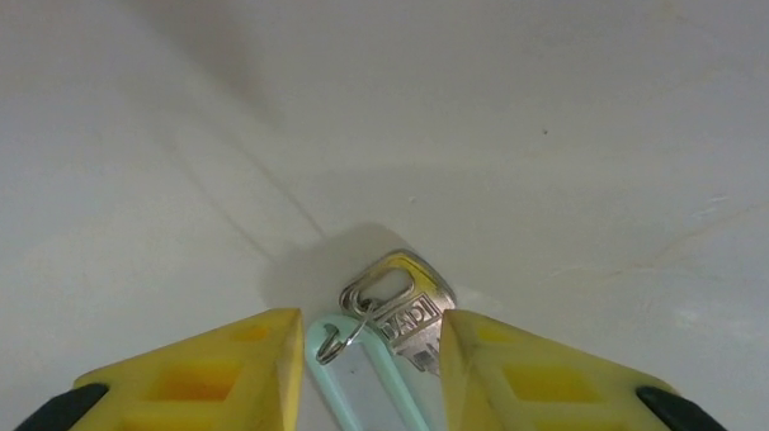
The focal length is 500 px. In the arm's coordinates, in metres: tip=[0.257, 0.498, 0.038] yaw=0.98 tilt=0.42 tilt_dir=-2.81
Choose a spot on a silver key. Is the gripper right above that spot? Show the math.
Silver key: at (406, 320)
Spot straight below the gripper: (400, 290)
Error right in the picture ≈ 0.002 m
Error up in the picture ≈ -0.007 m
Picture right, in the arm's axes = (cos(yaw), sin(yaw)) = (cos(0.98), sin(0.98)) = (0.557, 0.830)
Picture up, in the arm's axes = (-sin(yaw), cos(yaw)) = (-0.830, 0.557)
Move = error right × picture right + error up × picture up = 0.002 × (0.557, 0.830) + (-0.007) × (-0.830, 0.557) = (0.007, -0.002) m
Goal = tip + move = (0.257, 0.498) + (0.007, -0.002) = (0.264, 0.496) m
Distance to move = √(0.007² + (-0.002)²) = 0.007 m
Lined up (within 0.02 m)? 0.007 < 0.02, so yes
